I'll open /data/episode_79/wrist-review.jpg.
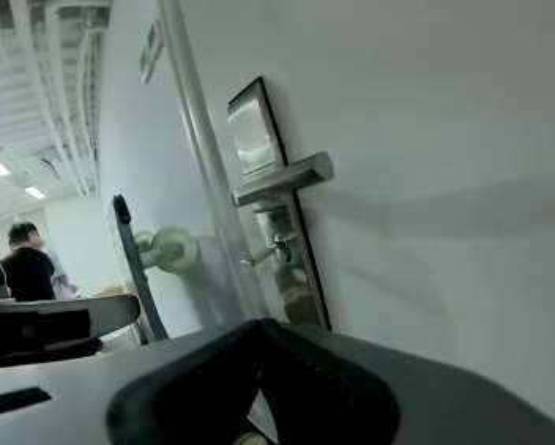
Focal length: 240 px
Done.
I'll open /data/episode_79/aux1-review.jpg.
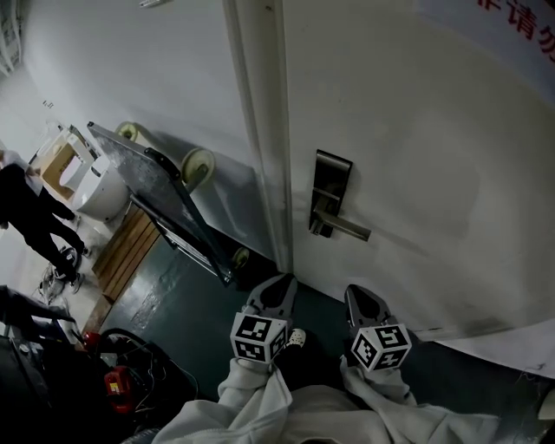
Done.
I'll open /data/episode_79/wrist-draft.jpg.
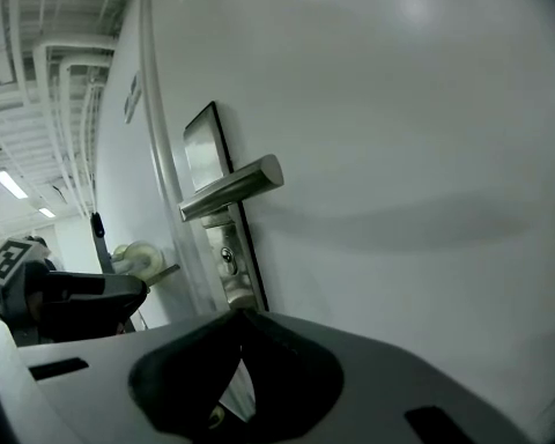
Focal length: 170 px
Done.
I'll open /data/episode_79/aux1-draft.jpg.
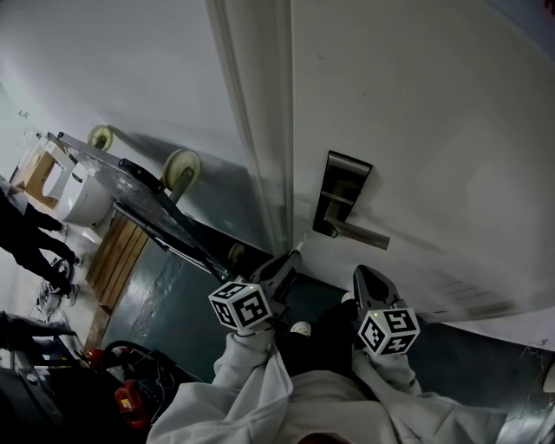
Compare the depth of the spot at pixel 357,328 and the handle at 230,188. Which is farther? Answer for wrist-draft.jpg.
the spot at pixel 357,328
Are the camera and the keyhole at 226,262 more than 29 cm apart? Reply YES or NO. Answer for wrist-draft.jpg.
NO
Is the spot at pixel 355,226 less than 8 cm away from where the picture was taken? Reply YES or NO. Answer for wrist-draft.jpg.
NO
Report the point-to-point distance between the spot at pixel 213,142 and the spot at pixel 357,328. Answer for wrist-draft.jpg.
25.4 cm
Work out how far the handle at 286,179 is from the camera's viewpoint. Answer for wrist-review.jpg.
18.3 cm
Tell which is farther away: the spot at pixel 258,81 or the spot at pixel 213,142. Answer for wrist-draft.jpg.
the spot at pixel 213,142
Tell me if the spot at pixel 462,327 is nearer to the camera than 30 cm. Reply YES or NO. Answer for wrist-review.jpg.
YES
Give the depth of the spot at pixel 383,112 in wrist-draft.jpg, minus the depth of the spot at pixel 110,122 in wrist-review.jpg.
-107.6 cm
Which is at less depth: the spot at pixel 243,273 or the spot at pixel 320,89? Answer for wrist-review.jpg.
the spot at pixel 320,89
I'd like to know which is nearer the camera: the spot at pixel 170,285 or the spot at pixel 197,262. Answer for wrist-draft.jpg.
the spot at pixel 197,262
